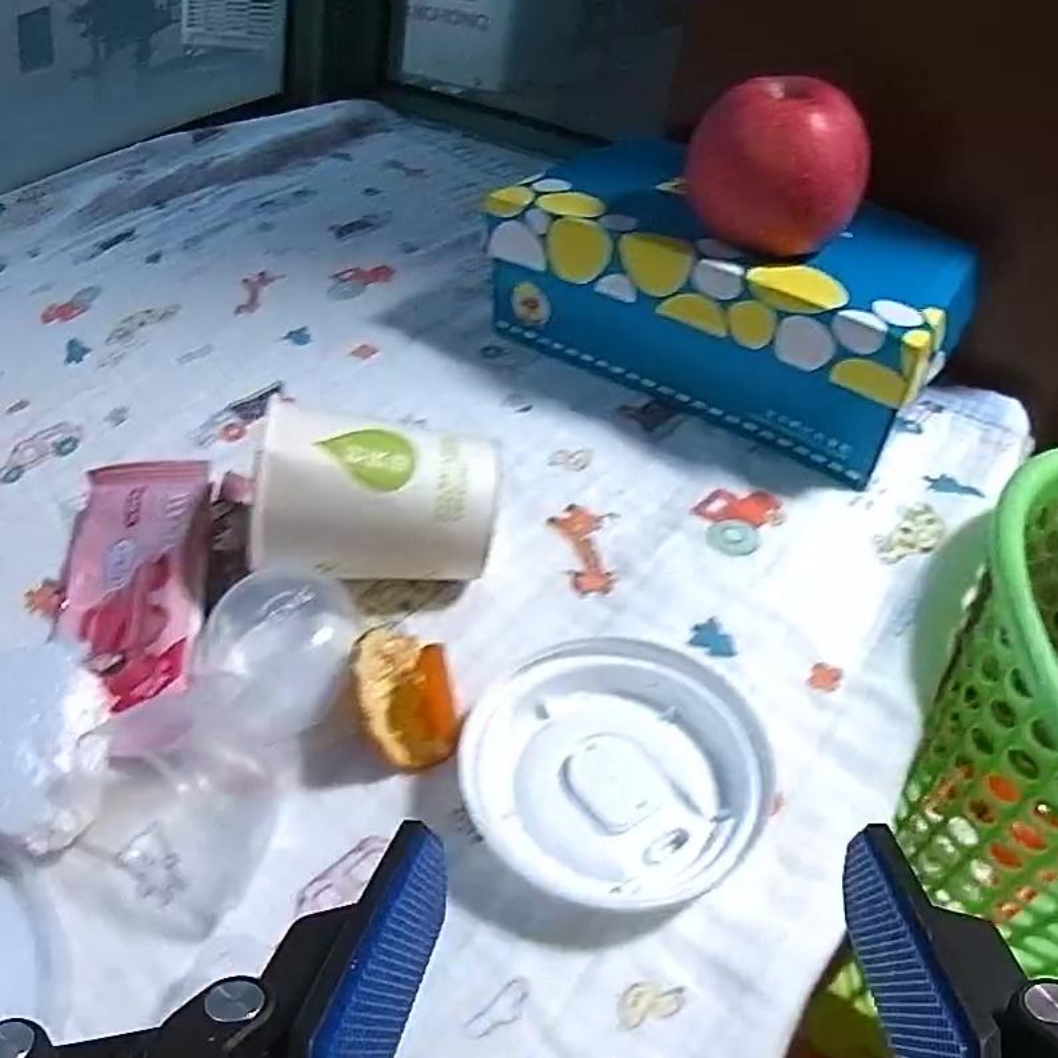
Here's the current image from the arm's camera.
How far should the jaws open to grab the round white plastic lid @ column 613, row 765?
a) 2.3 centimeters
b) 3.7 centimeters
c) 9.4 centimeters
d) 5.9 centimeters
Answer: c)
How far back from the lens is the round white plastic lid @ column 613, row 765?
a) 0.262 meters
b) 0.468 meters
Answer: a)
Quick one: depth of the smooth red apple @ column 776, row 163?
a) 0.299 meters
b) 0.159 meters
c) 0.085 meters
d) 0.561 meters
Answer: a)
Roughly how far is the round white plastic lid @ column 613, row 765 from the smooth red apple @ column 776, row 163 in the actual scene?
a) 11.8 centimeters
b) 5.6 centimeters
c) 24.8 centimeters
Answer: c)
